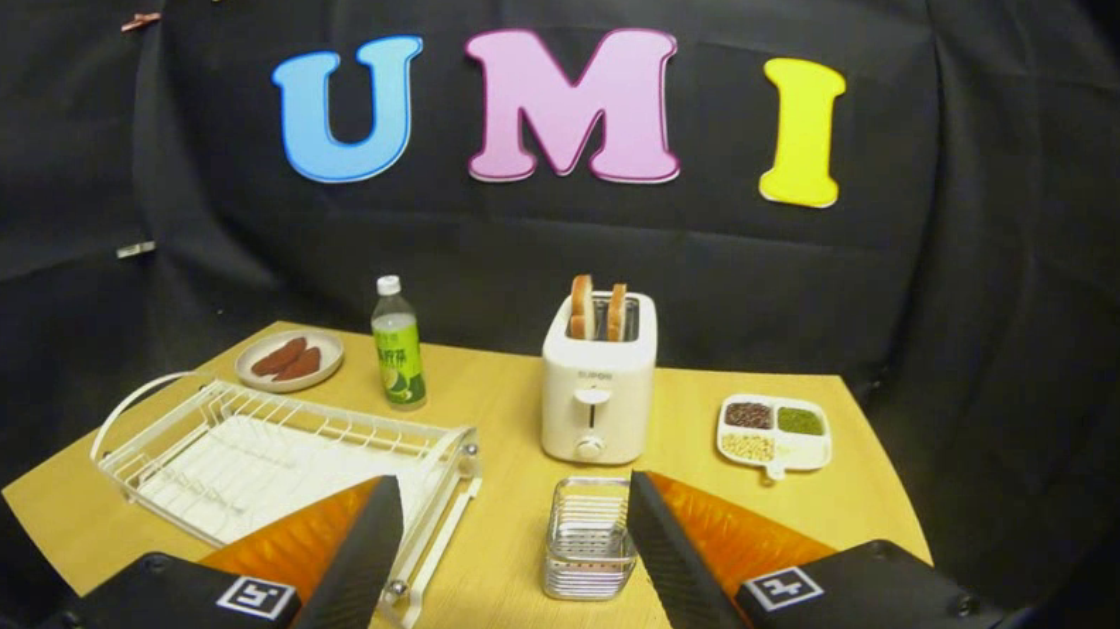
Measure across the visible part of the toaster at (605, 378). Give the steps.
Real size ≈ 11.1 cm
Opposite edges: (544, 377), (653, 379)
Apparent size = √((653 - 544)² + (379 - 377)²) = 109 px
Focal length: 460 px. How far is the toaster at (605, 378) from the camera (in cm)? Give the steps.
Depth = focal length × real size / apparent size = 460 × 11.1 / 109 = 46.8 cm
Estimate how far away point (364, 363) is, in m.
0.742
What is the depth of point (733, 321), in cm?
77.7
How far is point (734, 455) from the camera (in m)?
0.473
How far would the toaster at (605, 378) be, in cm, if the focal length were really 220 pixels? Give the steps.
Depth = focal length × real size / apparent size = 220 × 11.1 / 109 = 22.4 cm
